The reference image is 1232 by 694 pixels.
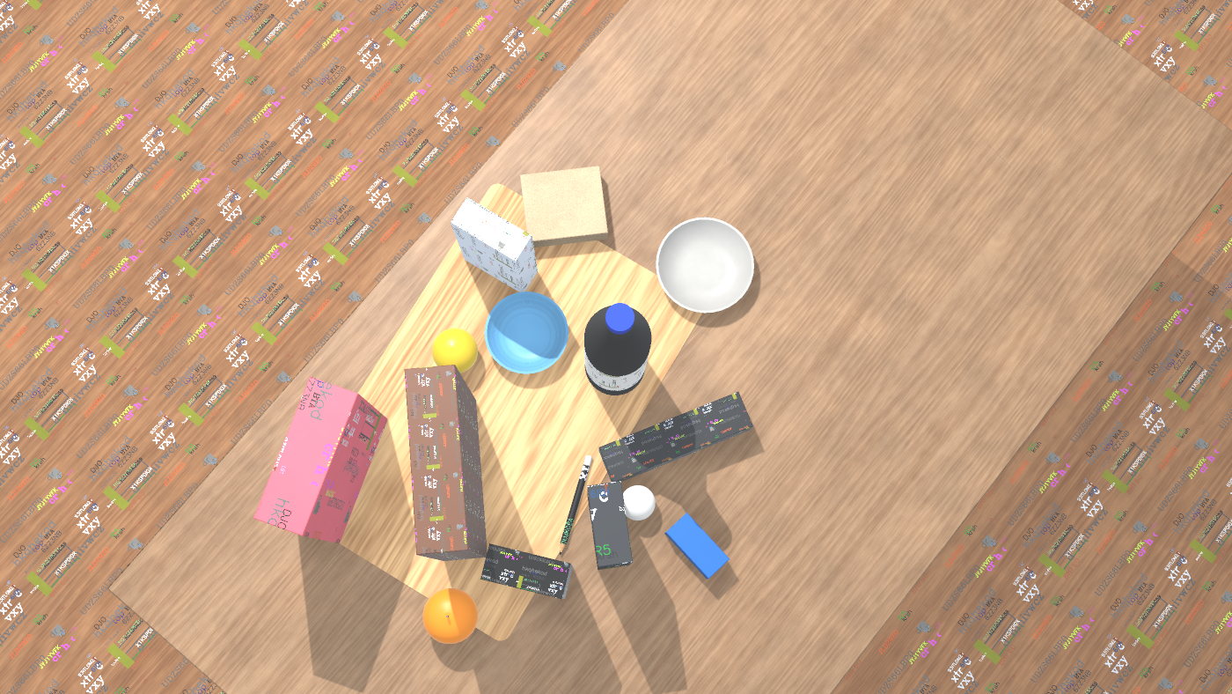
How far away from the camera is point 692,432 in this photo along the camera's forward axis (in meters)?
1.63

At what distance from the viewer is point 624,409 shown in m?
1.68

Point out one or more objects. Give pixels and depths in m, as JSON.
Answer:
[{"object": "box", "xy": [564, 206], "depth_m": 1.689}, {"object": "ball", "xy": [455, 349], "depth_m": 1.629}]

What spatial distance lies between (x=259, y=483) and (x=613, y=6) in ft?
4.24

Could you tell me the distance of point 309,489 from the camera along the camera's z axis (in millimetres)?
1435

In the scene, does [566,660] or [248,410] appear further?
[248,410]

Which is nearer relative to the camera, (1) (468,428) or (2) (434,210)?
(1) (468,428)

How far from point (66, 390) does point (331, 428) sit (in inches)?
46.11

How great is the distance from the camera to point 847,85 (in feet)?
5.77

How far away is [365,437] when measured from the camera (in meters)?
1.57

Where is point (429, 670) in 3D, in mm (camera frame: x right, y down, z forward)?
(-226, 390, 1615)

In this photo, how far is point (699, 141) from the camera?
1.74m

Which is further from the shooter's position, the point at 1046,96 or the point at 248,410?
the point at 248,410

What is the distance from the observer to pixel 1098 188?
5.711 feet

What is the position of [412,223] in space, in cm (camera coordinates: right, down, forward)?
(-37.6, -22.8, 247.0)

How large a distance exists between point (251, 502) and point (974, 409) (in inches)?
35.73

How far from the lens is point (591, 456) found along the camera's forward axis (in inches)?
65.29

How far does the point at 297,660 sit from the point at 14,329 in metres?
1.15
